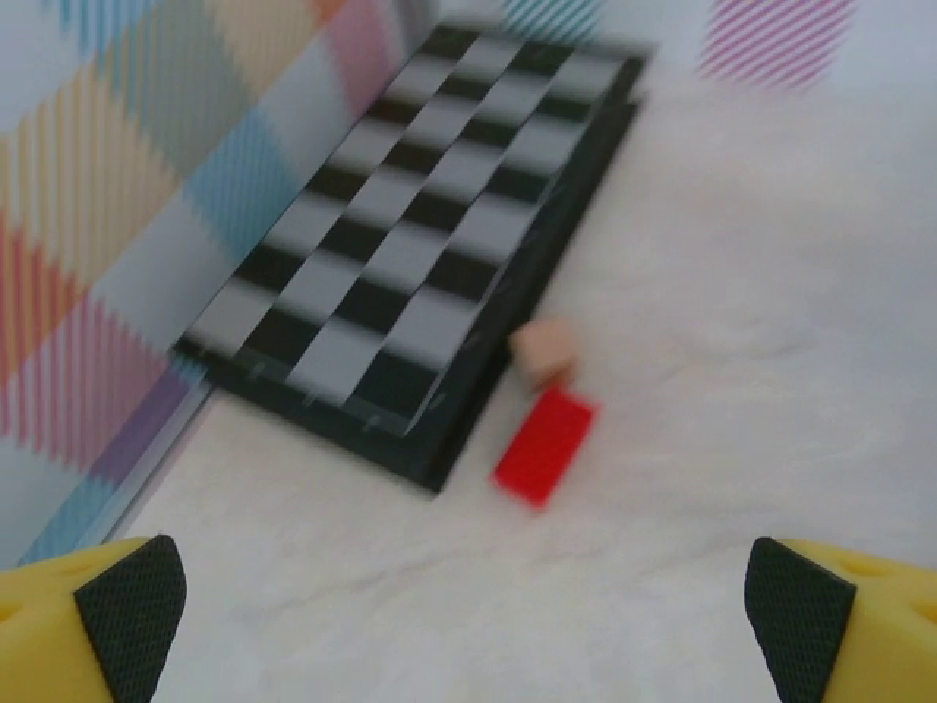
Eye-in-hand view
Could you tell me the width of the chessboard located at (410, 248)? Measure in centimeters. Around 18.0 cm, I'd say.
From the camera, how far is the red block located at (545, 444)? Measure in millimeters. The depth is 306 mm.
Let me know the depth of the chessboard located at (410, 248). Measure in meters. The chessboard located at (410, 248) sits about 0.359 m away.
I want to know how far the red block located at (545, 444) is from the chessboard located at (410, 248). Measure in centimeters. Looks like 14.7 cm.
